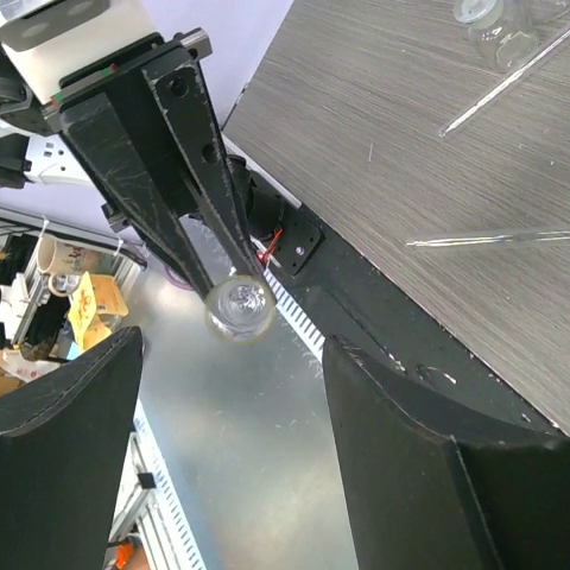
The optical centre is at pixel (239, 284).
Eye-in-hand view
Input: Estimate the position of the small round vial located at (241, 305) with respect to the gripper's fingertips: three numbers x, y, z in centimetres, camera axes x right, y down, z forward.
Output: (0.4, -0.9, 5.5)
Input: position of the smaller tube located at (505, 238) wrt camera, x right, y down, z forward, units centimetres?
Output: (24.5, -4.3, 42.4)
